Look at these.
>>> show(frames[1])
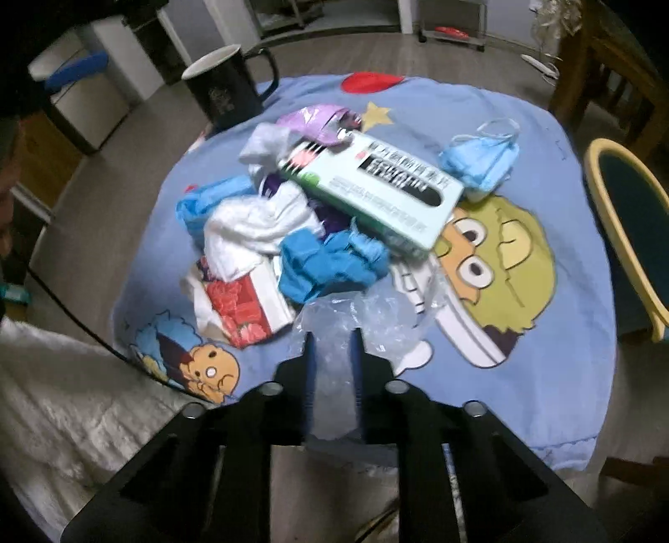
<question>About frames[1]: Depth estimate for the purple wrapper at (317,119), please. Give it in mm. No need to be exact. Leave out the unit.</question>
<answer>175</answer>
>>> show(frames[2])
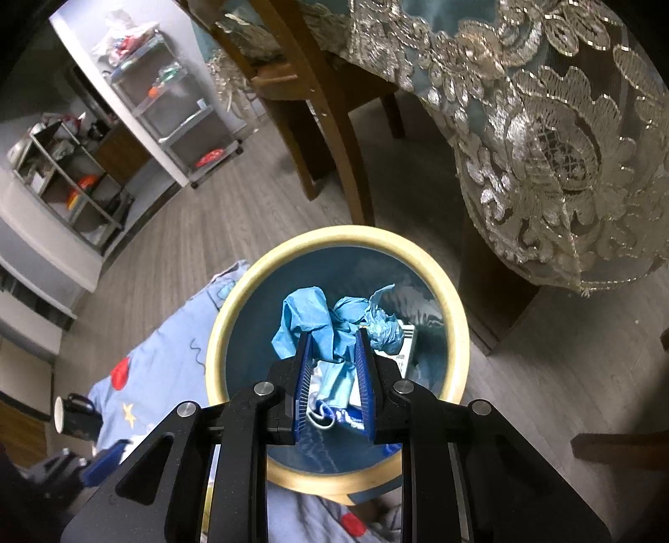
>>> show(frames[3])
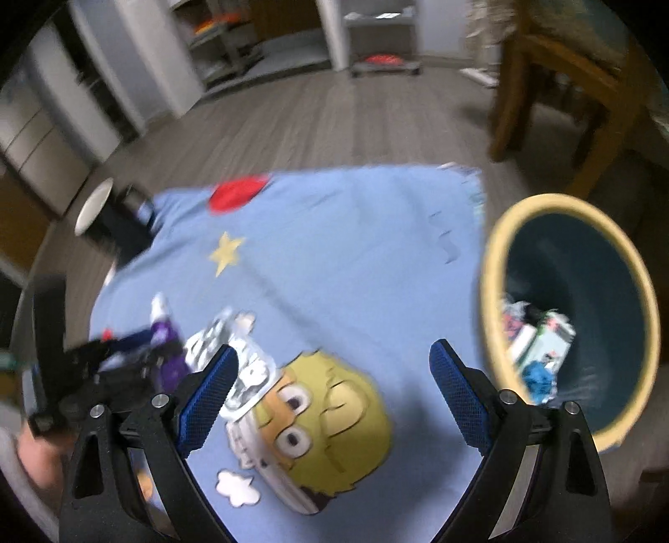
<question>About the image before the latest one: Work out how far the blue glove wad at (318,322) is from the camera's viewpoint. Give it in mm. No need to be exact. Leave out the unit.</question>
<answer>122</answer>
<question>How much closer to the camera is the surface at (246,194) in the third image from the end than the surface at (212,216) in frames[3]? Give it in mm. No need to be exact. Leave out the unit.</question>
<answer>101</answer>
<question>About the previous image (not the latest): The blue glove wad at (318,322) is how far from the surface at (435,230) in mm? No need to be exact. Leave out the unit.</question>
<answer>500</answer>
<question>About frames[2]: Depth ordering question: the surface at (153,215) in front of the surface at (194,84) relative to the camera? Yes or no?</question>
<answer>no</answer>
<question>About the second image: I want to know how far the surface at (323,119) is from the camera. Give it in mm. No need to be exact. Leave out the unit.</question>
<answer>304</answer>
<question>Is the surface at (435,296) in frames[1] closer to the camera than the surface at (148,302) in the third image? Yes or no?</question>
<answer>yes</answer>
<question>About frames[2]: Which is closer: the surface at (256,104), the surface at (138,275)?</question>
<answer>surface at (138,275)</answer>
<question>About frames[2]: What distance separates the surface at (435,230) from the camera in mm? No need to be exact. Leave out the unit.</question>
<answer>546</answer>
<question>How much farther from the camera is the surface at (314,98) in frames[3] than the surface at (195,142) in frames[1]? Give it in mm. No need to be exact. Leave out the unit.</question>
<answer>601</answer>
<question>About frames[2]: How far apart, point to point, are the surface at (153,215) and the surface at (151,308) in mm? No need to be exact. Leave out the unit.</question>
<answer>839</answer>
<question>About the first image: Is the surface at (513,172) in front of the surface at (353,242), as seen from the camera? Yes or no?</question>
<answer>no</answer>
